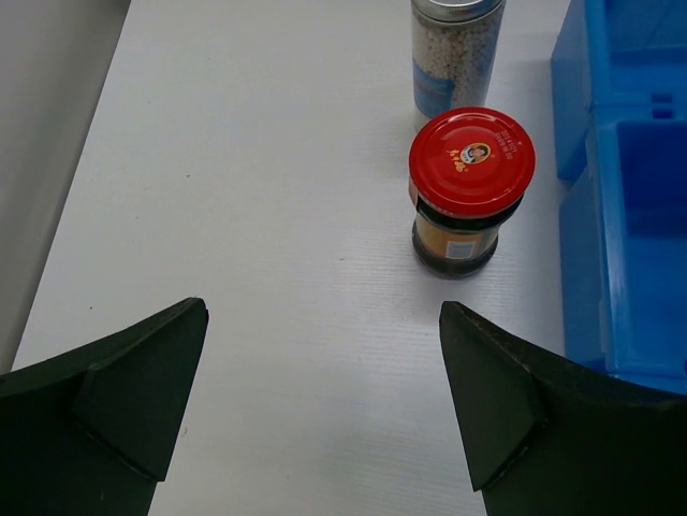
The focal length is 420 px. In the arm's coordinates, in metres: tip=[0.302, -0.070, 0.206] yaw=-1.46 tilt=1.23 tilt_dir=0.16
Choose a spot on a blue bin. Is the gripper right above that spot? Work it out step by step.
Blue bin: pixel (620, 48)
Spot straight below the gripper: (366, 367)
Gap right in the image: about 0.232 m
Gap up in the image: about 0.269 m
Image right, in the arm's axes = (cos(yaw), sin(yaw)) = (cos(-1.46), sin(-1.46)) = (0.111, -0.994)
Image up, in the arm's axes = (-sin(yaw), cos(yaw)) = (0.994, 0.111)
Move = gap right * image right + gap up * image up = 0.232 * (0.111, -0.994) + 0.269 * (0.994, 0.111) = (0.293, -0.201) m
Target = tip + move = (0.302, -0.070) + (0.293, -0.201) = (0.595, -0.271) m
Length of the move = sqrt(0.293^2 + (-0.201)^2) = 0.355 m
Lined up (within 0.02 m)? 0.355 >= 0.02, so no
